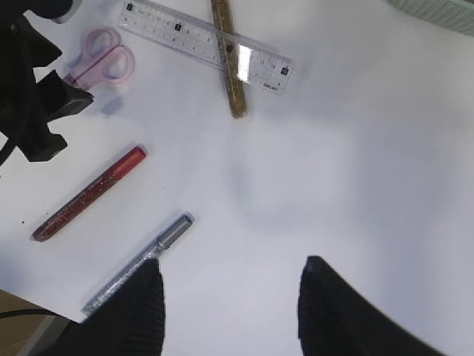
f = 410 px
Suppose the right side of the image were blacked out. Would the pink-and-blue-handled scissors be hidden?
no
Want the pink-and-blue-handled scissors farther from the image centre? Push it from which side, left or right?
right
